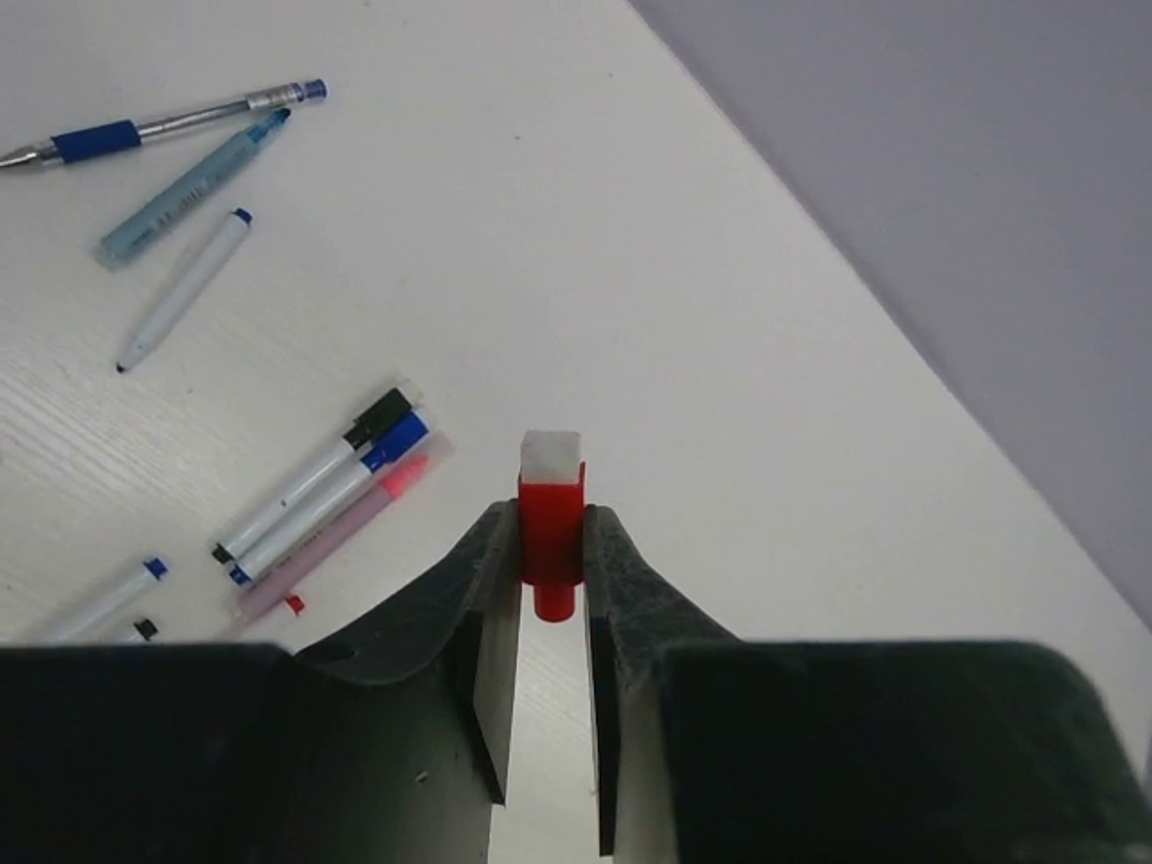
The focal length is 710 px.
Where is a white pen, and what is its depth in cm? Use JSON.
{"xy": [182, 294], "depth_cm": 28.7}
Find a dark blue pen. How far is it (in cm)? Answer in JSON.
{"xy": [153, 126], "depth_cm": 28.7}
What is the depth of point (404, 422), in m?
0.324
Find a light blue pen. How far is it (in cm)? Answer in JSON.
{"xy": [189, 189], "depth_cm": 28.9}
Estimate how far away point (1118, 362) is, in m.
0.448
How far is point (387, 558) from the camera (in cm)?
32.4
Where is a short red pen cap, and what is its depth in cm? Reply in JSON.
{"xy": [553, 503], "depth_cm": 13.8}
